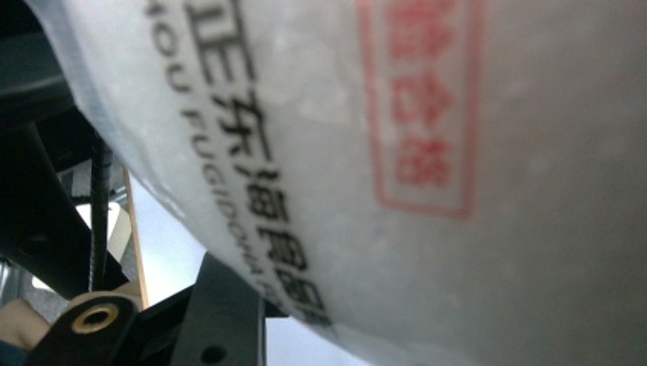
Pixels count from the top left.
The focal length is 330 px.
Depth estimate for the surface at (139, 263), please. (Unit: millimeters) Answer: 211
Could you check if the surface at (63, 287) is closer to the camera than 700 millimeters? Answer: Yep
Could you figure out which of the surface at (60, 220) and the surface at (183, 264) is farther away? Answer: surface at (60, 220)
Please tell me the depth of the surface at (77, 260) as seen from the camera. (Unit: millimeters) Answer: 295
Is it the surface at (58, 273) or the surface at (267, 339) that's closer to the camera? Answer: surface at (267, 339)
